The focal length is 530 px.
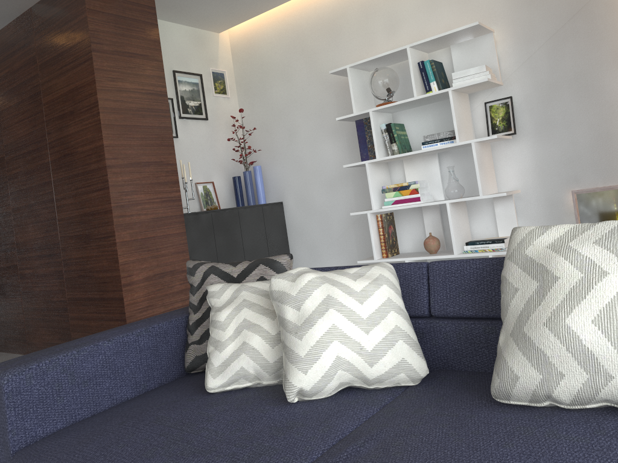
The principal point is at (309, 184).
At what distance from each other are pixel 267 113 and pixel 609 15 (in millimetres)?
2745

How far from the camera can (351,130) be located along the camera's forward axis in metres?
4.27

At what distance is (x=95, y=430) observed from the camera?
56.1 inches

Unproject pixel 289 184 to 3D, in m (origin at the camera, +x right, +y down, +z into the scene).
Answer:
(-0.17, 0.01, 4.69)

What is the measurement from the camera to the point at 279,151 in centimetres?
475

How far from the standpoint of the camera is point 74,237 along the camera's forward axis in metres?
3.65

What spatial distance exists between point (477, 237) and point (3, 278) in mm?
3741

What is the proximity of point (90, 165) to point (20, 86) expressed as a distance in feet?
3.59

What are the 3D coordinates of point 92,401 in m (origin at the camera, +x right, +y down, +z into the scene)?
(-0.66, 0.66, 1.63)

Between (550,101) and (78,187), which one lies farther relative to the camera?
(78,187)

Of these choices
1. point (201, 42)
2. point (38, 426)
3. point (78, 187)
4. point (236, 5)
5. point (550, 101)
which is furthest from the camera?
point (201, 42)

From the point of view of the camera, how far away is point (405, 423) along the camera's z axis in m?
1.20

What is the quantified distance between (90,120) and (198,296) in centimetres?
200

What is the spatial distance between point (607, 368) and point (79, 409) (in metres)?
1.42

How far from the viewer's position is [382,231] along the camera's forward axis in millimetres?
3866

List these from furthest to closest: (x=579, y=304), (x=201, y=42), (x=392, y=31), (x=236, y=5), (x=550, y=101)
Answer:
(x=201, y=42) > (x=236, y=5) > (x=392, y=31) > (x=550, y=101) > (x=579, y=304)

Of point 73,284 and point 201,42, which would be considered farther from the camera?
point 201,42

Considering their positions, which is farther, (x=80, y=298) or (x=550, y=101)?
(x=80, y=298)

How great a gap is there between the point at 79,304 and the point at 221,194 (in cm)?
151

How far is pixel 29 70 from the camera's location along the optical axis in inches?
154

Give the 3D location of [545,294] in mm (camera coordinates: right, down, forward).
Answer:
(534, 250, 1205)

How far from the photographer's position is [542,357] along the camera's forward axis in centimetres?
114

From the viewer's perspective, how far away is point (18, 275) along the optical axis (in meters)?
4.20
